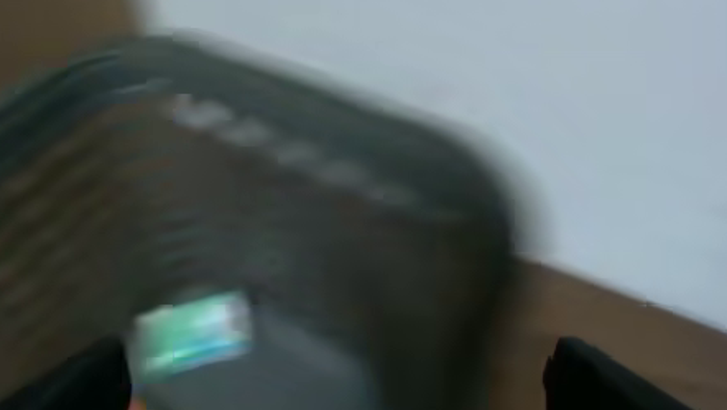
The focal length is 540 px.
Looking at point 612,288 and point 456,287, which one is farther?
point 612,288

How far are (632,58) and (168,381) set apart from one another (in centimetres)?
44.1

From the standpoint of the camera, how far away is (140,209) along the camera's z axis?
394 millimetres

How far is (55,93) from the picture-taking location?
29.7cm

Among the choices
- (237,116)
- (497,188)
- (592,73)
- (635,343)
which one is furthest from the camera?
(635,343)

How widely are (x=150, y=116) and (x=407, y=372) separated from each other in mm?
267

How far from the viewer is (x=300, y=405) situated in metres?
0.429

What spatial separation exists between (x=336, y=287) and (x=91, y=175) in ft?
0.634

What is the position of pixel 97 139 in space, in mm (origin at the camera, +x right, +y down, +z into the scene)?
(-173, -43, 336)

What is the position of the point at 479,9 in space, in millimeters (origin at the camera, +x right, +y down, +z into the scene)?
(93, -158, 429)

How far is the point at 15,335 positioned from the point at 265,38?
1.176 feet

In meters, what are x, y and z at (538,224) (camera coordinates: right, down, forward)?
(0.180, 0.020, 0.562)

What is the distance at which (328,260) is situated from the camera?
0.396 metres

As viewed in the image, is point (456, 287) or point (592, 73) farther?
point (592, 73)

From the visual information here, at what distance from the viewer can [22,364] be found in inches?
13.75

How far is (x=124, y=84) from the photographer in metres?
0.326

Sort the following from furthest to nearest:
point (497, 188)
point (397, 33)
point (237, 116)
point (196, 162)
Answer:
1. point (397, 33)
2. point (196, 162)
3. point (237, 116)
4. point (497, 188)

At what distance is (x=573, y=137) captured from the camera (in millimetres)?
472

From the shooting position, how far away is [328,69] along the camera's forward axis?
21.36 inches

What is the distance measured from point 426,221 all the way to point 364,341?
16.5 centimetres

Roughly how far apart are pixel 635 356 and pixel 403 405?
241 mm

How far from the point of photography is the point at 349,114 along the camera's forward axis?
0.296m

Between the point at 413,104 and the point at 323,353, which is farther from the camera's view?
the point at 413,104
